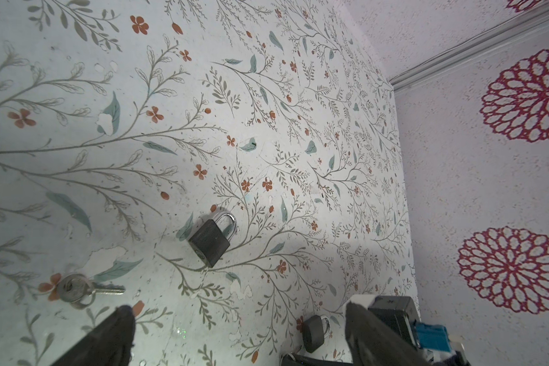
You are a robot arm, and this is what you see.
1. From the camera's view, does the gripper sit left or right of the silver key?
right
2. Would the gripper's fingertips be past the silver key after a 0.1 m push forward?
yep
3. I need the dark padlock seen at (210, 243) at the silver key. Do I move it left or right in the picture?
left
